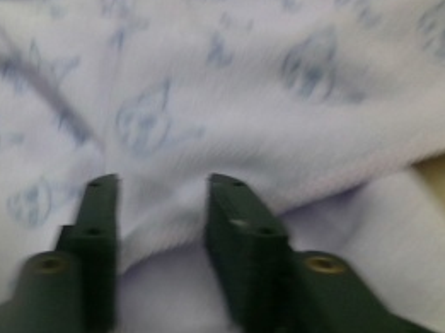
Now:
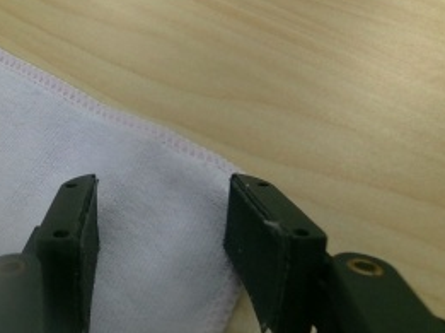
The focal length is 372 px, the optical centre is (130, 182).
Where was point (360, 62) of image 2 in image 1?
out of view
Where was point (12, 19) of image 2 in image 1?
out of view
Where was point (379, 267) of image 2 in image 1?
on the gripper
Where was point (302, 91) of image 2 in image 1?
out of view
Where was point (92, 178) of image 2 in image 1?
on the gripper
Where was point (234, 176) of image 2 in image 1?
on the gripper
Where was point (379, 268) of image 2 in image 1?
on the gripper
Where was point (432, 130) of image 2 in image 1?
out of view
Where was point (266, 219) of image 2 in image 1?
on the gripper
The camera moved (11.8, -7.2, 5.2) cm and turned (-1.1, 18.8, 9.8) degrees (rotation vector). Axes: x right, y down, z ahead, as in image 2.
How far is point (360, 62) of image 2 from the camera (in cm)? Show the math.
Match in image 1: out of view, so can't triangulate
Estimated depth ~ 14.4 cm
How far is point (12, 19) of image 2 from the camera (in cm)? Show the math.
Match in image 1: out of view, so can't triangulate
Estimated depth ~ 15.8 cm
